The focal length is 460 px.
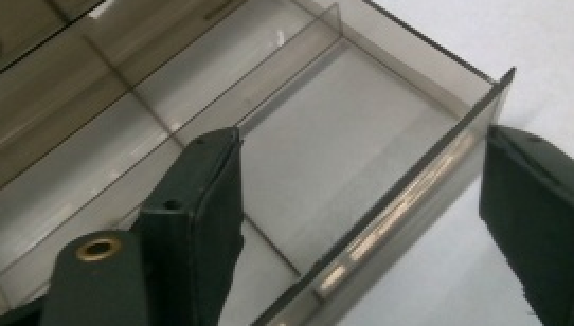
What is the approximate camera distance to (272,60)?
163mm

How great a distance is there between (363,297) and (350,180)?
0.036 m

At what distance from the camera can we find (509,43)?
159 millimetres

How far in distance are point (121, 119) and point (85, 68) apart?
23mm

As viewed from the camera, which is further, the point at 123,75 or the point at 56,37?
the point at 123,75

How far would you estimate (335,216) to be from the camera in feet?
0.473

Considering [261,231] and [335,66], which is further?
[335,66]

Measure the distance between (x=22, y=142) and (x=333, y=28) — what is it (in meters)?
0.122

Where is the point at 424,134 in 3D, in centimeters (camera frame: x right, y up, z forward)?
(4.6, 1.0, 15.0)

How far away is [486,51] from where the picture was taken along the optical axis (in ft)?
0.523

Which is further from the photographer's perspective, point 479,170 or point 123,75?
point 123,75

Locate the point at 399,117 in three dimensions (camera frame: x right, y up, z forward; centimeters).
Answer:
(3.9, 1.6, 15.5)

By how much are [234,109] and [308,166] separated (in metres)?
0.038

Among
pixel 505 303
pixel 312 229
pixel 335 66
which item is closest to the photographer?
pixel 505 303

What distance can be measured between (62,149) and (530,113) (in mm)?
169

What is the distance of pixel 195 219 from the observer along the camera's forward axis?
0.071 meters

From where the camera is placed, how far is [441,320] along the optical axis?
0.124m

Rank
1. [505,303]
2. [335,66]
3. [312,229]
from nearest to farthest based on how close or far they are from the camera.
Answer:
[505,303] < [312,229] < [335,66]

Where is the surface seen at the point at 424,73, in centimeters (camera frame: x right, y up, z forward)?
(4.9, 3.2, 15.9)

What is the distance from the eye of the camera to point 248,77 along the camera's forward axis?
16.3 cm

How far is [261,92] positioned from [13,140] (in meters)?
0.089

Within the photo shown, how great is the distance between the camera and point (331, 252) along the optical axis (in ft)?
0.357

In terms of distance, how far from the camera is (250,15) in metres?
0.192
